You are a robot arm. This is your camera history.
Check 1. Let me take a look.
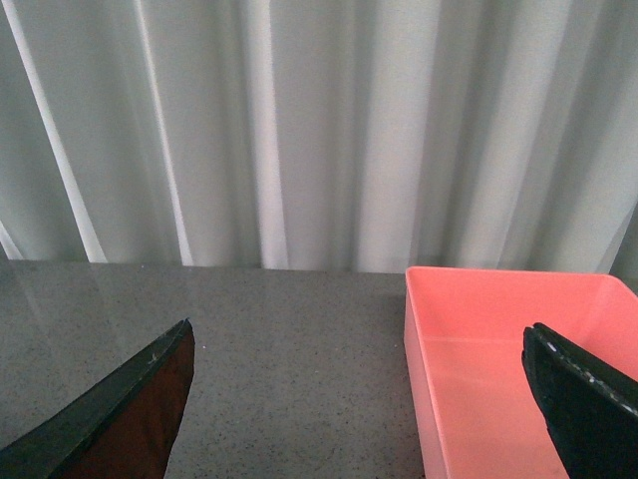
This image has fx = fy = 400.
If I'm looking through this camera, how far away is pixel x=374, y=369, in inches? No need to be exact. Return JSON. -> {"answer_in": 18}
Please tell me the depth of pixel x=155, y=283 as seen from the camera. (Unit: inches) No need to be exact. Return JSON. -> {"answer_in": 24}
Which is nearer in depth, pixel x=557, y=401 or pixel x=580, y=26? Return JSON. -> {"answer": "pixel x=557, y=401"}
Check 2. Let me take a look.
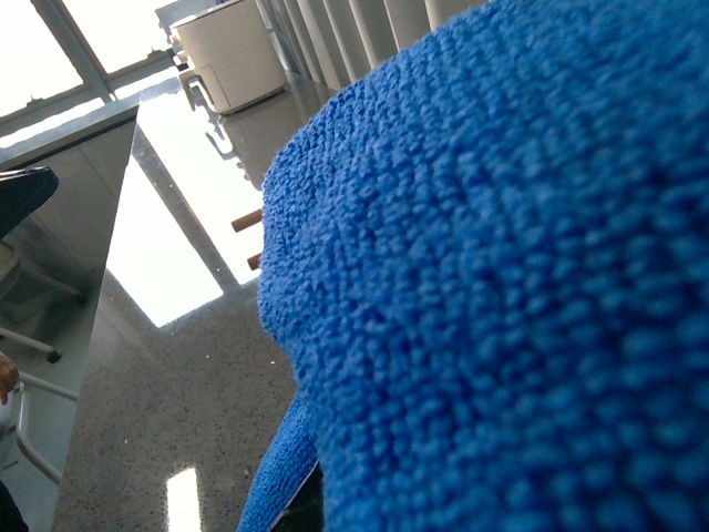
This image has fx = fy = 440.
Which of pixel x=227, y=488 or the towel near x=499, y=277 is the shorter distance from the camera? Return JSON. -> {"answer": "towel near x=499, y=277"}
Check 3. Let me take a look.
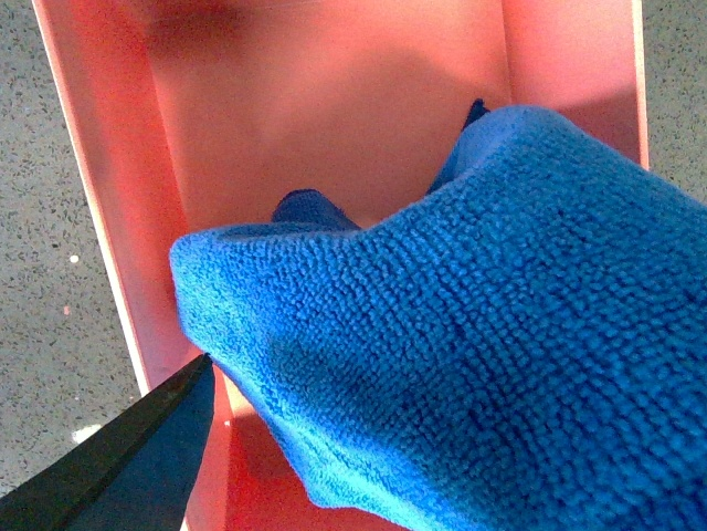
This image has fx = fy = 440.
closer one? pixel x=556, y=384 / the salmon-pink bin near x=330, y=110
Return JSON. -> {"answer": "pixel x=556, y=384"}
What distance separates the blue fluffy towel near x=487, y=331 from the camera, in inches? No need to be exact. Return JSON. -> {"answer_in": 3}
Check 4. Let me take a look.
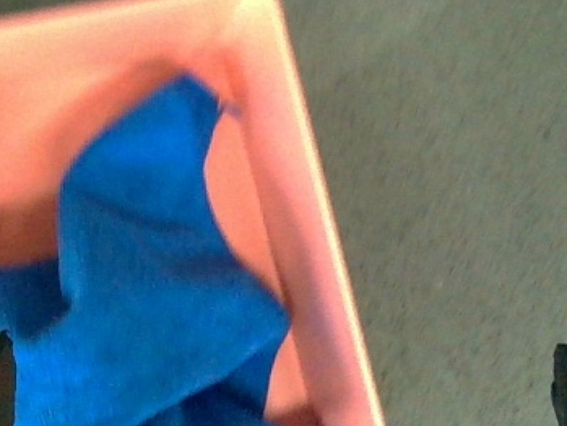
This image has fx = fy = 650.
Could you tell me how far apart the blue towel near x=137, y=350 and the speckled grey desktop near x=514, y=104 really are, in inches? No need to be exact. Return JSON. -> {"answer_in": 12}
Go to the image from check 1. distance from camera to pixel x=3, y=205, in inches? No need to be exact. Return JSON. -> {"answer_in": 25}
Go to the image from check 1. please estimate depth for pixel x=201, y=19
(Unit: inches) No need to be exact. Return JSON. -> {"answer_in": 19}
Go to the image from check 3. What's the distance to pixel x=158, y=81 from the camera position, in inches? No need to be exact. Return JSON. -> {"answer_in": 10}
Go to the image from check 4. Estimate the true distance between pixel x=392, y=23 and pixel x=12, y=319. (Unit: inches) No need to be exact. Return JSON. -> {"answer_in": 11}
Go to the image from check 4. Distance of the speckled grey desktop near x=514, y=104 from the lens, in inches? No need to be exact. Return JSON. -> {"answer_in": 18}
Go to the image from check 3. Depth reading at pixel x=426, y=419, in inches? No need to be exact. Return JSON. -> {"answer_in": 3}
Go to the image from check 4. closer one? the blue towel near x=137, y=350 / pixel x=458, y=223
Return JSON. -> {"answer": "blue towel near x=137, y=350"}
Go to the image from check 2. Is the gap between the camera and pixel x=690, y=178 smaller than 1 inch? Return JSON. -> {"answer": false}
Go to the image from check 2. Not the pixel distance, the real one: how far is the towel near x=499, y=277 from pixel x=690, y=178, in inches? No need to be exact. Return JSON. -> {"answer_in": 1}
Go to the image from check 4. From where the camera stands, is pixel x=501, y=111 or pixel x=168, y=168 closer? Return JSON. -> {"answer": "pixel x=168, y=168"}
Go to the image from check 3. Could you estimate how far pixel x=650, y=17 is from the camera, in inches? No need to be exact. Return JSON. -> {"answer_in": 10}
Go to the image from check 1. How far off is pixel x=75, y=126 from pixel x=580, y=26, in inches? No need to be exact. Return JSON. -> {"answer_in": 26}
